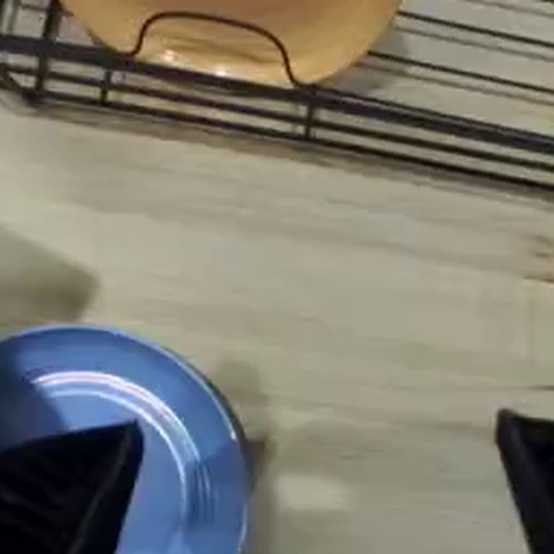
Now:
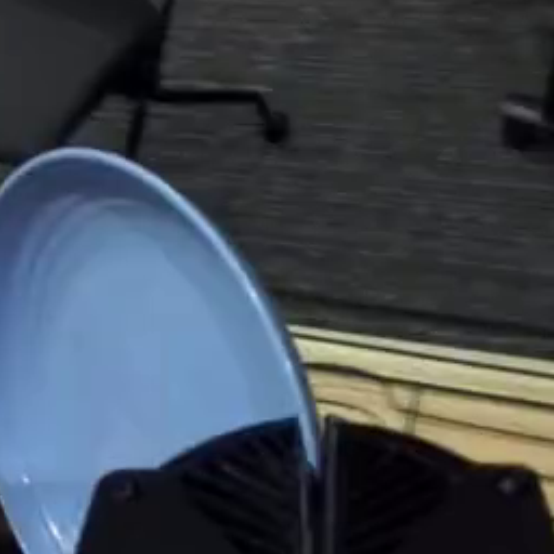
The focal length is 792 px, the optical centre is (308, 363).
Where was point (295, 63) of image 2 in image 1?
out of view
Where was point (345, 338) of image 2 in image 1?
out of view
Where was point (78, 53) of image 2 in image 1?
out of view
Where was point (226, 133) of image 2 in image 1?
out of view
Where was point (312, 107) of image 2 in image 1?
out of view
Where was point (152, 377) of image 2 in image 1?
out of view
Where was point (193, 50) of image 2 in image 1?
out of view
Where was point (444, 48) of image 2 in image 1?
out of view
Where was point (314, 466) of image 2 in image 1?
on the gripper
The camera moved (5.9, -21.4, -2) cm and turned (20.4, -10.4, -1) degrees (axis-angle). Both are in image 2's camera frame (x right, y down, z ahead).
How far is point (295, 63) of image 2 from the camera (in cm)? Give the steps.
In image 1: out of view, so can't triangulate
Estimated depth ≈ 202.0 cm
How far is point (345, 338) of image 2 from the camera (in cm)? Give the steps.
In image 1: out of view, so can't triangulate
Estimated depth ≈ 61.6 cm
